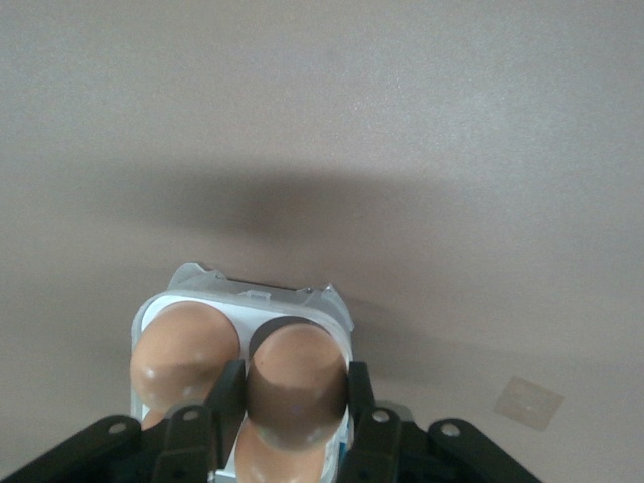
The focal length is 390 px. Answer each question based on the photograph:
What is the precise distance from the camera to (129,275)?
0.205 meters

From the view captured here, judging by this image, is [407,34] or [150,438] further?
[407,34]

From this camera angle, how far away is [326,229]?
189 mm

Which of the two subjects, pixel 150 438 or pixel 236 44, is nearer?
pixel 150 438

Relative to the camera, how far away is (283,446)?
5.41 inches

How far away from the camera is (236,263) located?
0.198 m

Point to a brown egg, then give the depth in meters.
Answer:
(297, 386), 0.136 meters

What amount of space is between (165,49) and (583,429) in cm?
27.9

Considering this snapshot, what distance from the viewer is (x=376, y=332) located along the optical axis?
19.8cm

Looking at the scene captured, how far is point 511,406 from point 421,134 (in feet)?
0.478

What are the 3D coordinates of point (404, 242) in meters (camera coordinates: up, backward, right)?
(0.000, -0.187, 0.038)

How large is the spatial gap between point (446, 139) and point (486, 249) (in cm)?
5.5

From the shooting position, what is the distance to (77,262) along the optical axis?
0.206 meters

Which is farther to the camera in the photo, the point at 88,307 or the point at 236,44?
the point at 88,307

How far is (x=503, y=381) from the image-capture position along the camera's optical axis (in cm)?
19.7

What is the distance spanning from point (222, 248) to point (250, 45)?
0.315ft

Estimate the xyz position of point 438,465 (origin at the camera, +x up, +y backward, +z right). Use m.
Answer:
(-0.059, -0.102, 0.030)

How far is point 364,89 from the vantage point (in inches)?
6.85
